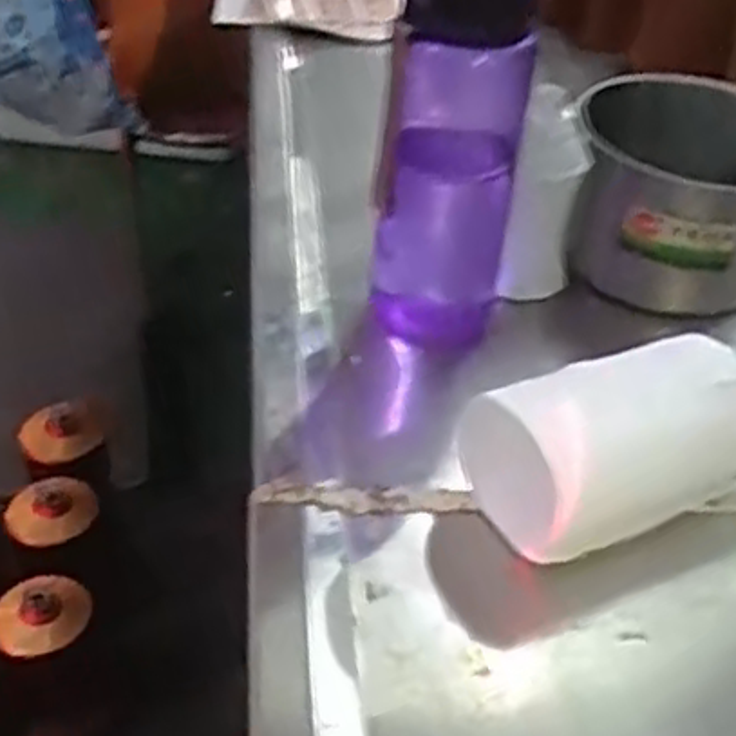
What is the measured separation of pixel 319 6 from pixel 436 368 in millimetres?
467

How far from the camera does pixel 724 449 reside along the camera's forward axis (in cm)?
48.8

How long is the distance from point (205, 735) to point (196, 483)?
29.7 centimetres

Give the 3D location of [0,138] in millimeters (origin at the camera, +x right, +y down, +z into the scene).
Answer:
(-684, -428, 1998)

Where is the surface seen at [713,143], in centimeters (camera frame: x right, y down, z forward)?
(22.1, -14.3, 69.0)

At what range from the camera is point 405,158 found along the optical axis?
1.753 ft

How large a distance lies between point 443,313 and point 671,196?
0.14m

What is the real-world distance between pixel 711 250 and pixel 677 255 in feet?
0.06

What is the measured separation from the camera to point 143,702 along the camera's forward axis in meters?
1.03

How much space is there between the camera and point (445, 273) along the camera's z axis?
589 mm

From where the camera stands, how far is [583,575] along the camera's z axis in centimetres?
49.3

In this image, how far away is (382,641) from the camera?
44.5cm

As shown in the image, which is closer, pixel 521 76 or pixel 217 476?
pixel 521 76

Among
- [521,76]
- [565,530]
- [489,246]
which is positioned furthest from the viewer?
[489,246]

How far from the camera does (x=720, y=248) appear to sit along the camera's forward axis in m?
0.60

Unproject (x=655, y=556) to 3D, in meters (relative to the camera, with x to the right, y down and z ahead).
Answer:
(0.136, 0.089, 0.506)

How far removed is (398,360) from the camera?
1.961 feet

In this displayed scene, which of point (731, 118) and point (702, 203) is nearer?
point (702, 203)

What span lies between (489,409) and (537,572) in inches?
2.98

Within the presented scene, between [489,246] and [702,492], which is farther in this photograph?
[489,246]

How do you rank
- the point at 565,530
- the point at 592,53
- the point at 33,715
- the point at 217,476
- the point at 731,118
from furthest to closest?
the point at 217,476 > the point at 33,715 > the point at 592,53 > the point at 731,118 > the point at 565,530

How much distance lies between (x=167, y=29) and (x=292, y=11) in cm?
72.9

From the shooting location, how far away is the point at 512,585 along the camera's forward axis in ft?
1.58
